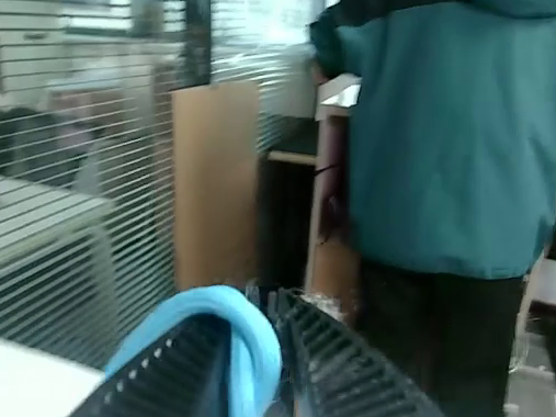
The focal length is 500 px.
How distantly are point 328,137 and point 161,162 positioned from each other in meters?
0.383

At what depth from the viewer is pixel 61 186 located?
88.5 centimetres

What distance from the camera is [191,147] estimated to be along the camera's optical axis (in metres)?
1.200

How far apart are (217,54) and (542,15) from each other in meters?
0.749

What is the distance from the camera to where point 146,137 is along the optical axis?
1.062 m

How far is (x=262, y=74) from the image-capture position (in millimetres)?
1495

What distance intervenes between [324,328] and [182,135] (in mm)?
1086

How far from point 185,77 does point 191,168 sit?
213 mm

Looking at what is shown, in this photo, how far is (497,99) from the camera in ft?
2.627

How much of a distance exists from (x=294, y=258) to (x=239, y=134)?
69.4 cm

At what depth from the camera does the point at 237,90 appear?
53.58 inches

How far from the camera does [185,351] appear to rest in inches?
4.23

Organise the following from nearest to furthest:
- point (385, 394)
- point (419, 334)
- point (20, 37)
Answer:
point (385, 394) < point (20, 37) < point (419, 334)

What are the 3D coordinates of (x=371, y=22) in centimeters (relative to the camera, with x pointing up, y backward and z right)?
(33.7, -91.5, 16.9)

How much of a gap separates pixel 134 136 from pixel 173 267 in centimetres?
36.0

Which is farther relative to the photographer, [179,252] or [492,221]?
[179,252]

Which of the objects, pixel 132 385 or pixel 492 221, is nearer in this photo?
pixel 132 385

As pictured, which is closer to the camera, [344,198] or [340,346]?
[340,346]

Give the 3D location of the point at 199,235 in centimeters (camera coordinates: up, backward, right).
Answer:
(-7.0, -129.0, -20.5)

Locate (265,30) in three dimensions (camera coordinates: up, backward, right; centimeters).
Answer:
(52.3, -147.5, -3.6)

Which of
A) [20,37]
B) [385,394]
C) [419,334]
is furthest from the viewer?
[419,334]

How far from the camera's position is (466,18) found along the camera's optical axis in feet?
2.575

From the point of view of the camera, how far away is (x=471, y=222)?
86.1 centimetres
